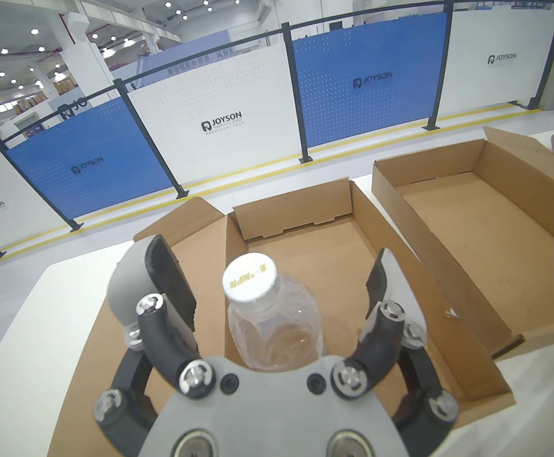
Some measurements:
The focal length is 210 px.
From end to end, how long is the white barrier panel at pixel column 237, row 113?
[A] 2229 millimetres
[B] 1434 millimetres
[B]
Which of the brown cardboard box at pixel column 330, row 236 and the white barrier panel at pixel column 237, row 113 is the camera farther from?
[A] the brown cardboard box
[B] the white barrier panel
[B]
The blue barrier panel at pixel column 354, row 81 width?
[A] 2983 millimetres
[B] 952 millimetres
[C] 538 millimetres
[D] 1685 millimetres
[B]
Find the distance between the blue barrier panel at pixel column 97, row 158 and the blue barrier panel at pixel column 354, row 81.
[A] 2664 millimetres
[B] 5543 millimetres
[A]
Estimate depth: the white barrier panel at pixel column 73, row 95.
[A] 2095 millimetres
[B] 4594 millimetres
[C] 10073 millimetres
[A]
